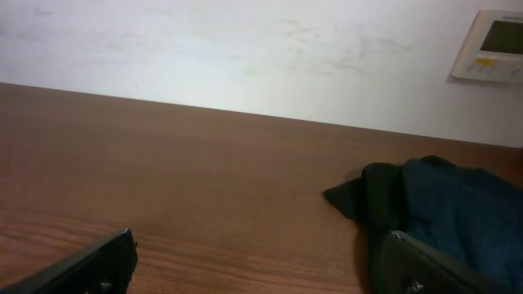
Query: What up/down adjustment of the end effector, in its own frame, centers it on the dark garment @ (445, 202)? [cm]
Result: The gripper's vertical error to the dark garment @ (445, 202), expressed in its own frame, is 11.5 cm down.
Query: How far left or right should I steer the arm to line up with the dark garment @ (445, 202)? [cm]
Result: The left/right displacement of the dark garment @ (445, 202) relative to the tool tip is 21.5 cm right.
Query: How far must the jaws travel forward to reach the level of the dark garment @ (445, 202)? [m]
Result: The approach depth from the fingertips to the dark garment @ (445, 202) is about 0.179 m.
